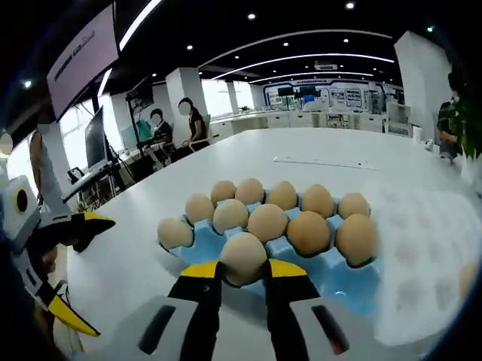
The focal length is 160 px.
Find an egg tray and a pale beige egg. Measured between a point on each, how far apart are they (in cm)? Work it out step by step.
Egg tray: at (349, 285), depth ≈ 9.0 cm
Pale beige egg: at (231, 214), depth ≈ 16.9 cm
Gap in the image plane ≈ 11.2 cm
Depth gap = 16.9 - 9.0 = 7.9 cm
Straight-line distance = √(gap in the image plane² + depth gap²) = √(11.2² + 7.9²) = 13.7 cm
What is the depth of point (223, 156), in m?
0.59
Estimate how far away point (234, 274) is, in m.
0.10
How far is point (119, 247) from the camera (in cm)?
20.3
